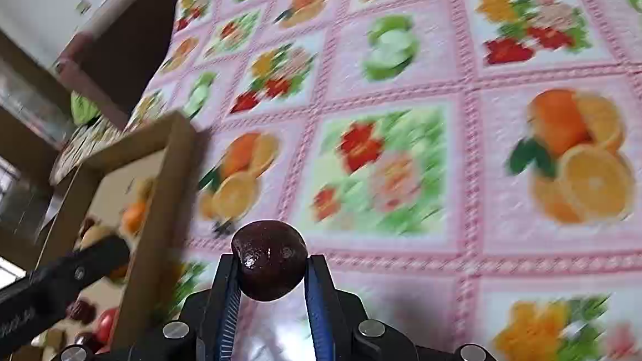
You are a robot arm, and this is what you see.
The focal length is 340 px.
Input: What is the depth of the dark reddish-brown fruit at (268,249) relative to the box at (145,161), as seen from the camera: closer or farther?
Output: Closer.
Input: Compared with 1.2 cm, is the dark reddish-brown fruit at (268,249) wider? (Y/N)
Output: Y.
Input: To put the dark reddish-brown fruit at (268,249) where the box at (145,161) is, should it go right or left in the photo?
Output: Left.
Input: In screen terms, is the box at (145,161) up or down from the dark reddish-brown fruit at (268,249)?
Output: Up.
